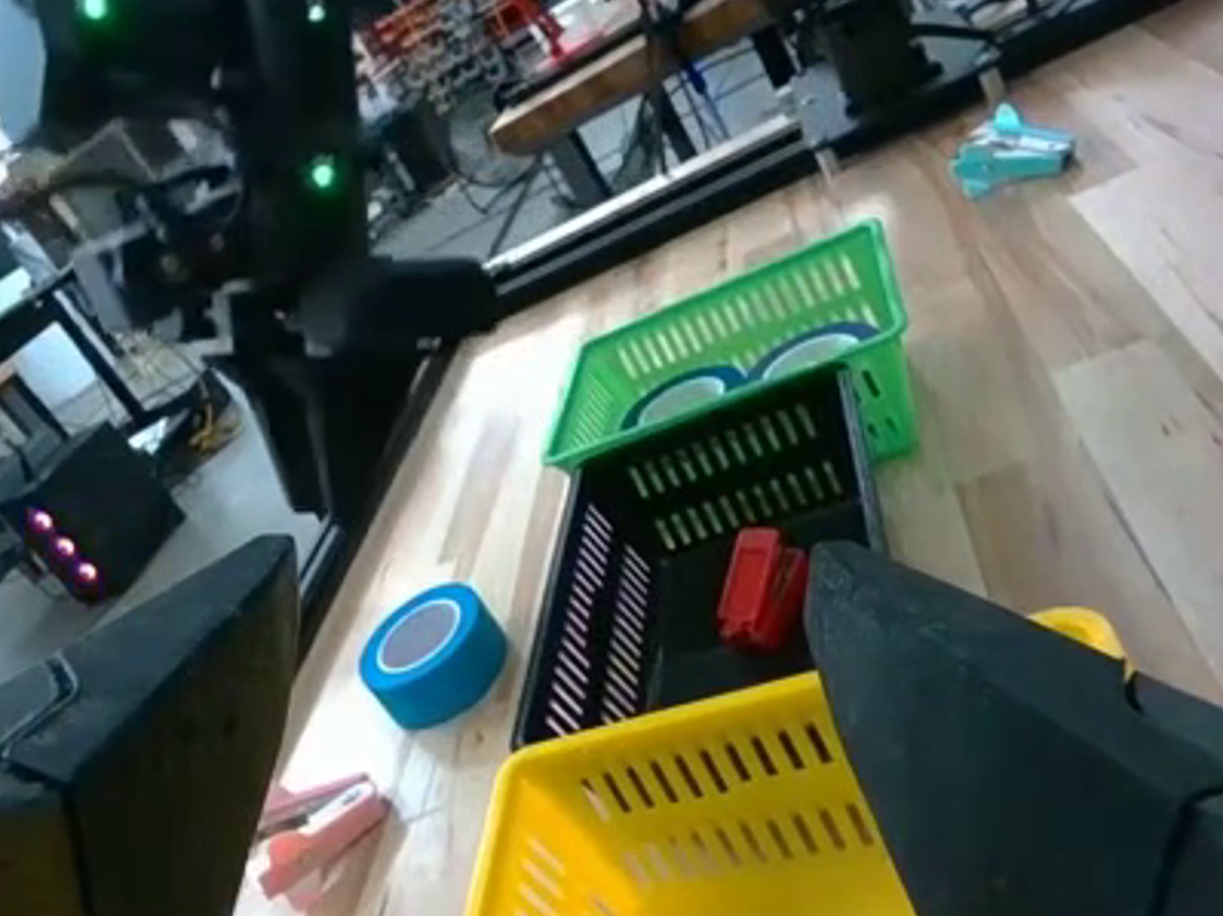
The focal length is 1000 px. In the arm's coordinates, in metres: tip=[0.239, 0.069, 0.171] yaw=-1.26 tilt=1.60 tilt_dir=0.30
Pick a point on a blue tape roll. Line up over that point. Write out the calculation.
Blue tape roll: pixel (436, 651)
Where the gripper would land: below the image
Error right in the image: about -0.107 m
Error up in the image: about 0.261 m
Image right, in the arm's axes = (cos(yaw), sin(yaw)) = (cos(-1.26), sin(-1.26)) = (0.306, -0.952)
Image up, in the arm's axes = (-sin(yaw), cos(yaw)) = (0.952, 0.306)
Move = error right * image right + error up * image up = -0.107 * (0.306, -0.952) + 0.261 * (0.952, 0.306) = (0.216, 0.182) m
New position = tip + move = (0.239, 0.069) + (0.216, 0.182) = (0.455, 0.251) m
Length of the move = sqrt(0.216^2 + 0.182^2) = 0.282 m
Lined up before the move (within 0.02 m)? 0.282 >= 0.02, so no
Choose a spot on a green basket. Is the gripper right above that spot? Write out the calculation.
Green basket: pixel (822, 286)
Where the gripper would land: below the image
Error right in the image: about 0.112 m
Error up in the image: about 0.355 m
Image right, in the arm's axes = (cos(yaw), sin(yaw)) = (cos(-1.26), sin(-1.26)) = (0.306, -0.952)
Image up, in the arm's axes = (-sin(yaw), cos(yaw)) = (0.952, 0.306)
Move = error right * image right + error up * image up = 0.112 * (0.306, -0.952) + 0.355 * (0.952, 0.306) = (0.372, 0.002) m
New position = tip + move = (0.239, 0.069) + (0.372, 0.002) = (0.611, 0.071) m
Length of the move = sqrt(0.372^2 + 0.002^2) = 0.372 m
Lined up (within 0.02 m)? 0.372 >= 0.02, so no
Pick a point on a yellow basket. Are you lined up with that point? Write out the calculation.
Yellow basket: pixel (681, 853)
Where the gripper would land: below the image
Error right in the image: about -0.036 m
Error up in the image: about 0.125 m
Image right, in the arm's axes = (cos(yaw), sin(yaw)) = (cos(-1.26), sin(-1.26)) = (0.306, -0.952)
Image up, in the arm's axes = (-sin(yaw), cos(yaw)) = (0.952, 0.306)
Move = error right * image right + error up * image up = -0.036 * (0.306, -0.952) + 0.125 * (0.952, 0.306) = (0.108, 0.073) m
New position = tip + move = (0.239, 0.069) + (0.108, 0.073) = (0.347, 0.142) m
Length of the move = sqrt(0.108^2 + 0.073^2) = 0.130 m
Lined up (within 0.02 m)? 0.130 >= 0.02, so no
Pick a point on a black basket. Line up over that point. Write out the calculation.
Black basket: pixel (755, 467)
Where the gripper would land: below the image
Error right in the image: about 0.040 m
Error up in the image: about 0.262 m
Image right, in the arm's axes = (cos(yaw), sin(yaw)) = (cos(-1.26), sin(-1.26)) = (0.306, -0.952)
Image up, in the arm's axes = (-sin(yaw), cos(yaw)) = (0.952, 0.306)
Move = error right * image right + error up * image up = 0.040 * (0.306, -0.952) + 0.262 * (0.952, 0.306) = (0.262, 0.042) m
New position = tip + move = (0.239, 0.069) + (0.262, 0.042) = (0.501, 0.111) m
Length of the move = sqrt(0.262^2 + 0.042^2) = 0.265 m
Lined up before the move (within 0.02 m)? 0.265 >= 0.02, so no
